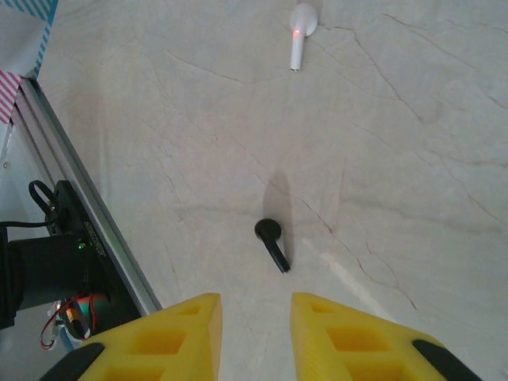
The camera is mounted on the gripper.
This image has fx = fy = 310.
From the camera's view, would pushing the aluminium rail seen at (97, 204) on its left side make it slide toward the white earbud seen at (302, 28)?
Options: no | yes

yes

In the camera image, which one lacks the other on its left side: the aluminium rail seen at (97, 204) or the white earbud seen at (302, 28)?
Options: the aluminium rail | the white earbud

the aluminium rail

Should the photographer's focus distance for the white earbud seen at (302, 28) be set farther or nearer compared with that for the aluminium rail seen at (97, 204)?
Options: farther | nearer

nearer

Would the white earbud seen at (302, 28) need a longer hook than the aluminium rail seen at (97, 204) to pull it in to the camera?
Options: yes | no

no

